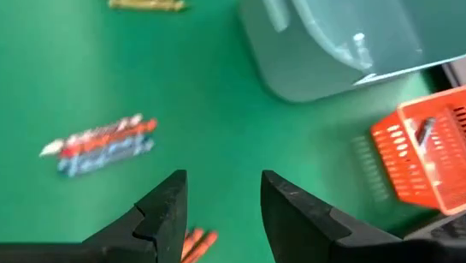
Left or right: which direction should I push the light teal bin at column 340, row 37 to widen its gap from the photo's centre line? right
Which way, right or left, should the light teal bin at column 340, row 37 be pushed, as seen from the camera, to bring it to the middle of the picture? left
